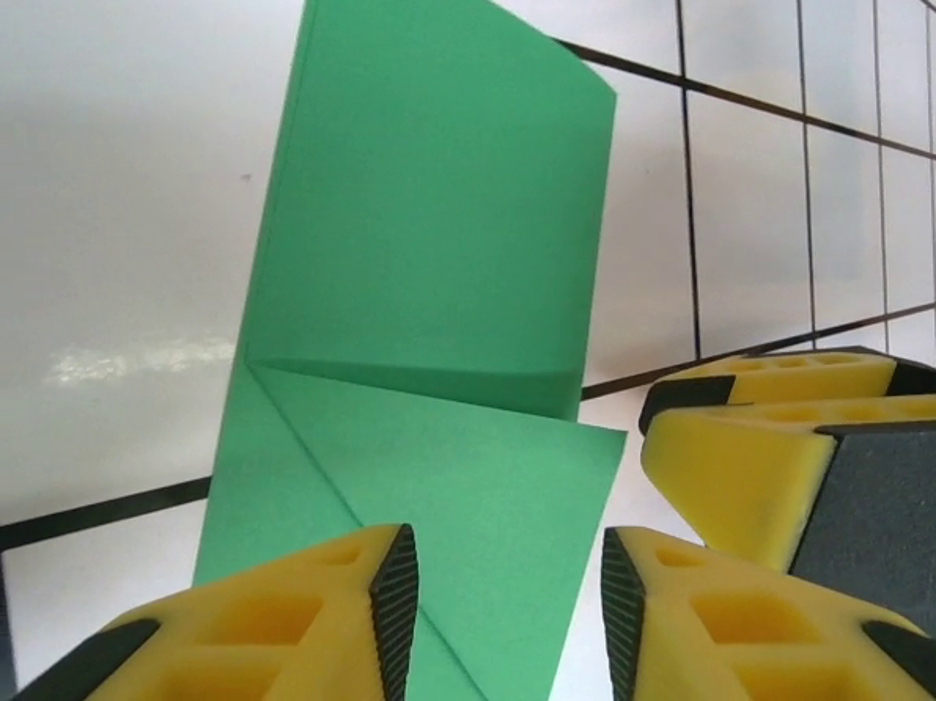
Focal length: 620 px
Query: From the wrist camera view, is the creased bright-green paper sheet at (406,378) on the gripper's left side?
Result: Yes.
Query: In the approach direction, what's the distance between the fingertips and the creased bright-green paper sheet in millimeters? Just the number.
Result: 54
